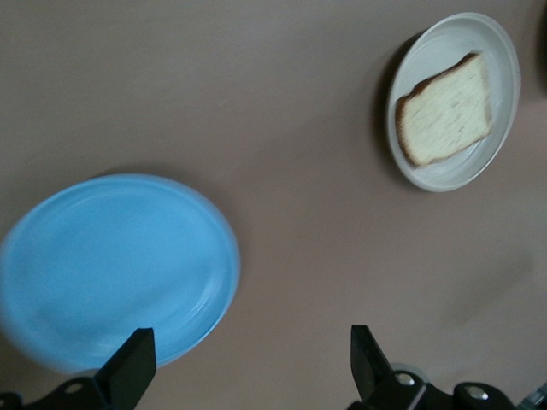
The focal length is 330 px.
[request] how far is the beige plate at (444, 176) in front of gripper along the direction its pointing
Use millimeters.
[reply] The beige plate at (444, 176) is 266 mm ahead.
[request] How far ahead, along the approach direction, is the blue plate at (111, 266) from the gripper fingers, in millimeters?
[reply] About 148 mm along the axis.
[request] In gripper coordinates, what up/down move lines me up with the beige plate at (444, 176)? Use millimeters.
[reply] The gripper should go 81 mm up.
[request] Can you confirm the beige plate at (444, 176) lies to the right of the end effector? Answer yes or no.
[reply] yes
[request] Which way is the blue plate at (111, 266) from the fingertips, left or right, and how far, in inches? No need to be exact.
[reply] Maybe 6 in to the left.
